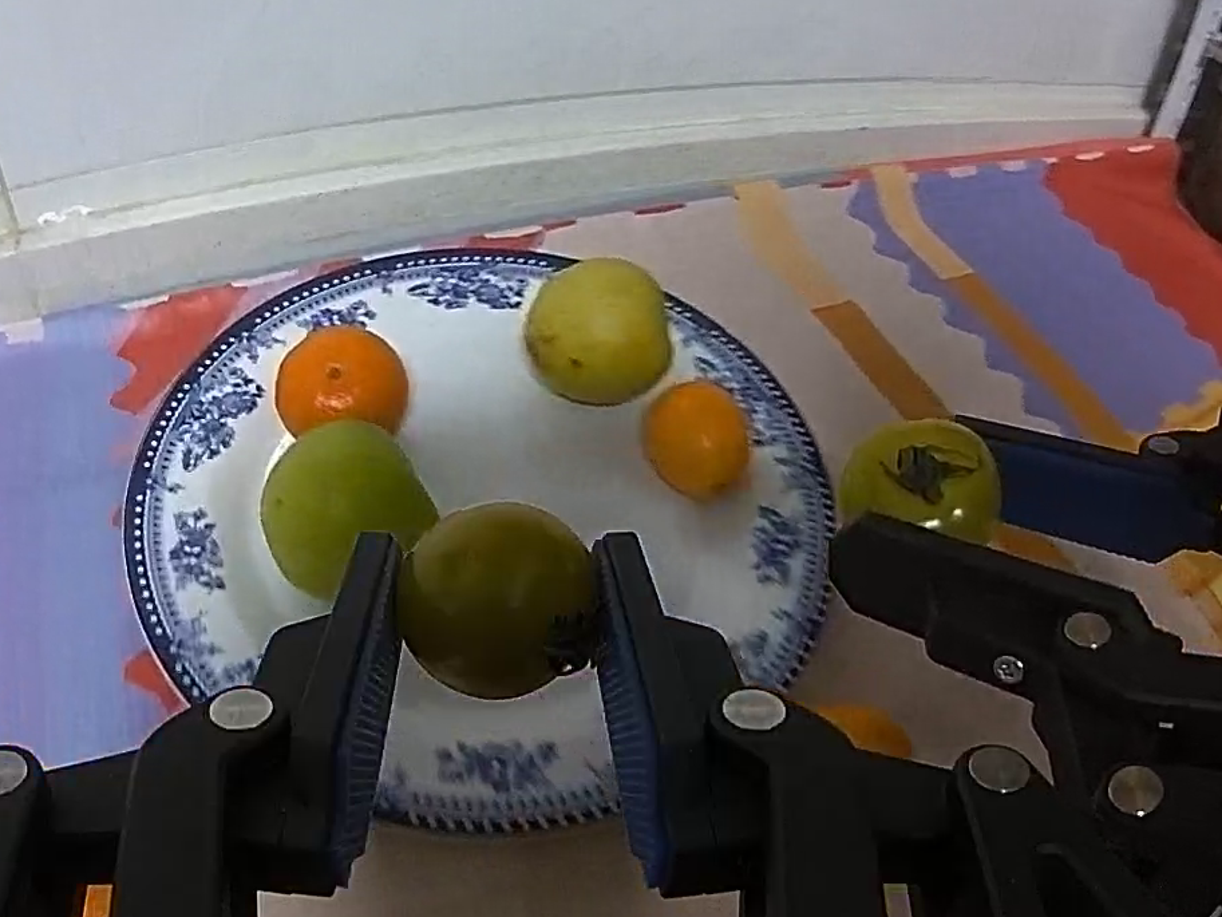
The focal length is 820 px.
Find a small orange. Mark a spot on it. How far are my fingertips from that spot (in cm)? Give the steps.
Where the fingertips would meet: pixel (493, 561), depth ≈ 13.1 cm
Small orange: pixel (344, 371), depth ≈ 24.1 cm
Forward = object depth - fingertip depth = 24.1 - 13.1 = 11.0 cm
Right of the fingertips ≈ -4.4 cm
Down from the fingertips ≈ -2.8 cm
Straight-line distance = sqrt(forward^2 + right^2 + down^2) = sqrt(11.0^2 + (-4.4)^2 + (-2.8)^2) = 12.2 cm
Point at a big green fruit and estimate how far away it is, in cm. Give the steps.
Pixel: (344, 479)
Opposite edges: (269, 549), (406, 456)
Size in pixels = sqrt((406 - 269)^2 + (549 - 456)^2) = 166 px
Physical size ≈ 4.3 cm
Depth = focal length * physical size / size in pixels = 820 * 4.3 / 166 = 21.2 cm
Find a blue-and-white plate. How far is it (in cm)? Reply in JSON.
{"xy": [739, 564], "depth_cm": 22.6}
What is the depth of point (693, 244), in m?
0.34
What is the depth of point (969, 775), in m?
0.06
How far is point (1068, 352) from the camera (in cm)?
31.4
